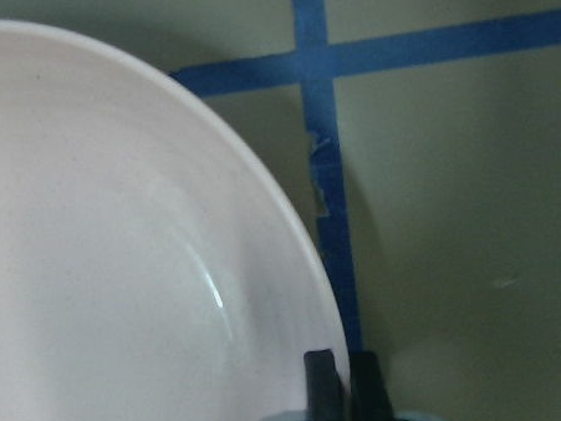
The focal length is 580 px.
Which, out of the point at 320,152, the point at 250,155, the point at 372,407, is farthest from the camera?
the point at 320,152

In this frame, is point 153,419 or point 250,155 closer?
point 250,155

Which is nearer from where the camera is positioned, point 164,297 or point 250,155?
point 250,155

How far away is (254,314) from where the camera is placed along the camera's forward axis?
0.594 ft

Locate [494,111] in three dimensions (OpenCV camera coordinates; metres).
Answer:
(0.067, -0.031, 0.176)

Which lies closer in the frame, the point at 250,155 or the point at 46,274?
the point at 250,155

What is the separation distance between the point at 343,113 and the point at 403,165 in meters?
0.03

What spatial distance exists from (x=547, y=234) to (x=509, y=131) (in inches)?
1.39

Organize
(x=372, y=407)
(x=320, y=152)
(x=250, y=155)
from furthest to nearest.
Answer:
(x=320, y=152)
(x=250, y=155)
(x=372, y=407)

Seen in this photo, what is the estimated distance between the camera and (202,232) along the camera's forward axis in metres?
0.18

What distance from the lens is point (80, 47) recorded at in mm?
164

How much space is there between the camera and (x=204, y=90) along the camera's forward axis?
18.7 cm

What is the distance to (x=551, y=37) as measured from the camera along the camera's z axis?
17.0 centimetres

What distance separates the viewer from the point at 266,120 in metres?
0.19

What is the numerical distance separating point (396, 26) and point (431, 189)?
0.05m

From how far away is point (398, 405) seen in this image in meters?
0.20

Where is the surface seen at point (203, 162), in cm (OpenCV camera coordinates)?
(-2.3, -1.4, 17.2)

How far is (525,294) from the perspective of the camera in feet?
0.61

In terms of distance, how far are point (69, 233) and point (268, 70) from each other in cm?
8.4

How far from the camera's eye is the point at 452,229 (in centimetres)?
18.5

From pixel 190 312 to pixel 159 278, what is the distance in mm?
15

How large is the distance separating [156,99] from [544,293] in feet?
0.45

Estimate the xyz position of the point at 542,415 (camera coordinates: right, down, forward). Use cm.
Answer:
(8.7, 6.8, 19.2)
